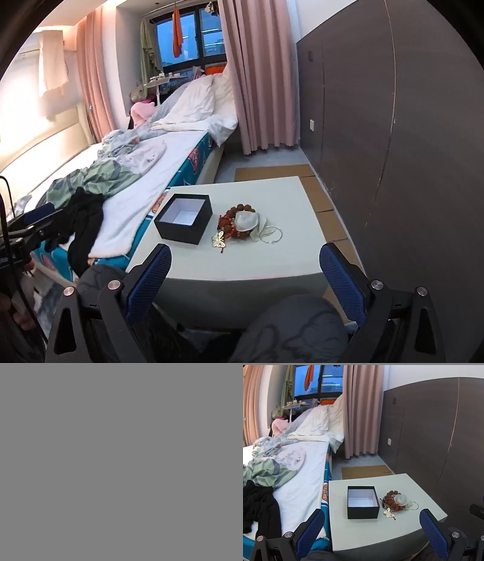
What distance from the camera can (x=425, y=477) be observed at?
0.972m

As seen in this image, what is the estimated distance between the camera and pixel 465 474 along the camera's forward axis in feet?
1.801

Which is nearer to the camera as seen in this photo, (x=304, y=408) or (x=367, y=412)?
(x=367, y=412)

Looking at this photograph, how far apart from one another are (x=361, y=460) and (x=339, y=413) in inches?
34.32

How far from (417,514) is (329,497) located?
36.1cm

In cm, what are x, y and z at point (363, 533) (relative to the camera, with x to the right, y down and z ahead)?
(-0.5, 21.2, 31.2)

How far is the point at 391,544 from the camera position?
30.4cm

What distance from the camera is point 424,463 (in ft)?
3.218

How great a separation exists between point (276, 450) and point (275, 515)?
852 mm

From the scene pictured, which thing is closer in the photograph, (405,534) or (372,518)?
(405,534)

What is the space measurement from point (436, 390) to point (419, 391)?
0.776ft

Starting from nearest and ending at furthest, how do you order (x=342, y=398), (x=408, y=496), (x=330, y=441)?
(x=408, y=496) → (x=330, y=441) → (x=342, y=398)

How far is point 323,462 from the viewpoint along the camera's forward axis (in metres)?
0.762

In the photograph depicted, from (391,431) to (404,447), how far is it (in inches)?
15.91

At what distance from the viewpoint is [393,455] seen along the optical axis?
1598 mm

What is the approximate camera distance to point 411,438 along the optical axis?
1158mm

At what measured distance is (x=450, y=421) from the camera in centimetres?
64.8

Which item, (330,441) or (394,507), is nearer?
(394,507)

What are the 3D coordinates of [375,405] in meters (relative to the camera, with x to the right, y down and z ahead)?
(0.181, -0.937, 1.729)

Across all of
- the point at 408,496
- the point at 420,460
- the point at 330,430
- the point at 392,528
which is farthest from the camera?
the point at 330,430

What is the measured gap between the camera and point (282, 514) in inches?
13.31

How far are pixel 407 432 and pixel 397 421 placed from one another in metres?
0.274

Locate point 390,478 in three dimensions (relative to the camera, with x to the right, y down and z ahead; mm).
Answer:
(148, 83, 616)
